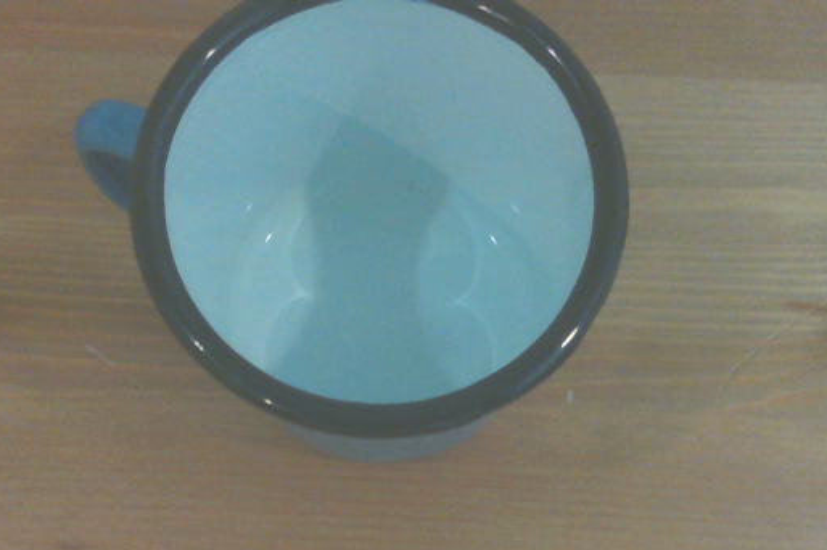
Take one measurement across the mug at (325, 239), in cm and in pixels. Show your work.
Actual size ≈ 9.0 cm
Edge pixels: (178, 340), (581, 65)
Apparent size = √((581 - 178)² + (340 - 65)²) = 488 px
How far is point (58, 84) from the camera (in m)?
0.265
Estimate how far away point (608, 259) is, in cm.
17.5
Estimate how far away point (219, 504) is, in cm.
23.9
